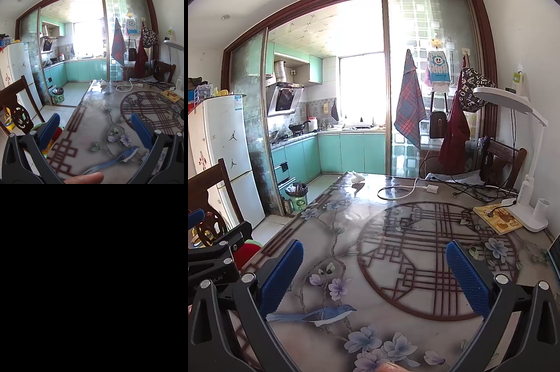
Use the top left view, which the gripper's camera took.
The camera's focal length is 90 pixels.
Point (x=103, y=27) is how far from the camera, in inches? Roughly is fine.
95 in.
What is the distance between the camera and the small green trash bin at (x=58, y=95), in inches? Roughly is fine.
73 in.
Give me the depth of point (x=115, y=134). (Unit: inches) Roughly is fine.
12 in.
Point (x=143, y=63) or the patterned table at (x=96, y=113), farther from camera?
Point (x=143, y=63).
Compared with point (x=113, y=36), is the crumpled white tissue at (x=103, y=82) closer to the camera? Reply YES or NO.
YES.
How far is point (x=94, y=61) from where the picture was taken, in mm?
2612 mm.
